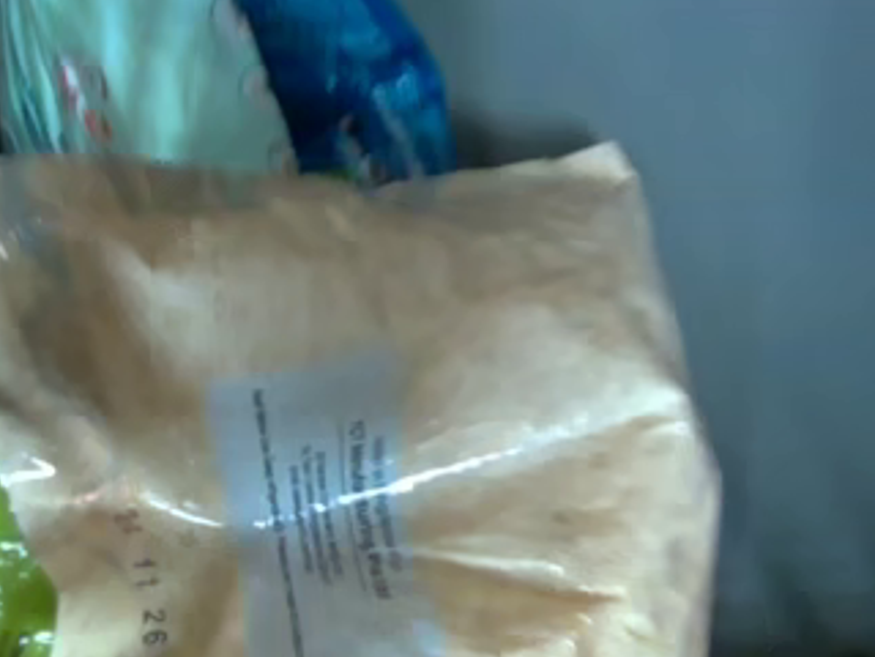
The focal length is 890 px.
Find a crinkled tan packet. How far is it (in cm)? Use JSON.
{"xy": [321, 384], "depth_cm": 16.4}
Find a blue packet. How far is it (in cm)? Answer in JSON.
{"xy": [359, 91], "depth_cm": 21.8}
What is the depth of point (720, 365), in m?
0.267
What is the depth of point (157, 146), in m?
0.190
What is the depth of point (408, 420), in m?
0.166
